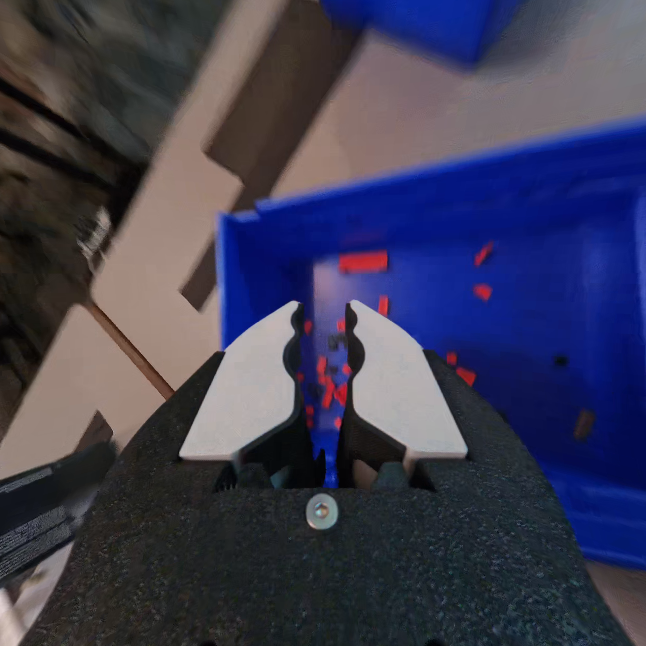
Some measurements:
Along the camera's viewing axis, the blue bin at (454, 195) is 0.183 m out.
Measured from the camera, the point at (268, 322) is 0.111 m away.
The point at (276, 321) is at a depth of 0.111 m.
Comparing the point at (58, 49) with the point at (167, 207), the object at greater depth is the point at (58, 49).
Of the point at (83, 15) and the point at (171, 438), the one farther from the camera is the point at (83, 15).
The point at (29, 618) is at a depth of 0.399 m.
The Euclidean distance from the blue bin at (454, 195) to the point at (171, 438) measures 0.206 m.
